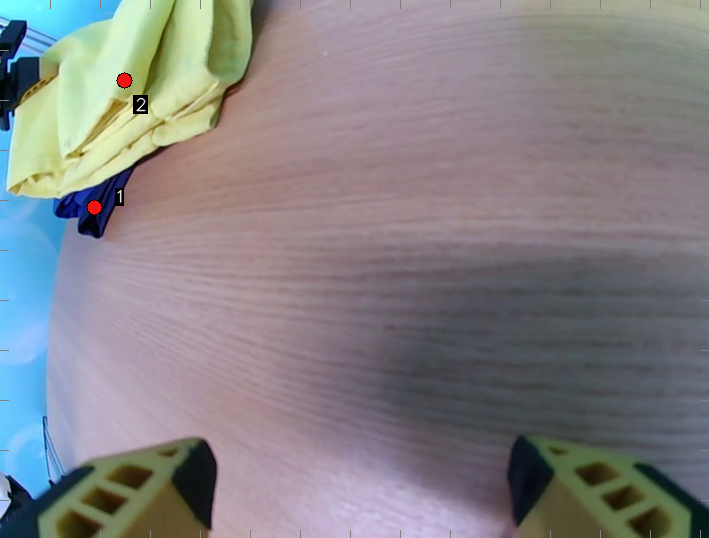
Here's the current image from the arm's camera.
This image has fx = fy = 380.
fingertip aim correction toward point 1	Left by 10.8 inches / up by 0.5 inches
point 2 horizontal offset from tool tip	Left by 6.4 inches
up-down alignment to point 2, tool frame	Up by 4.7 inches
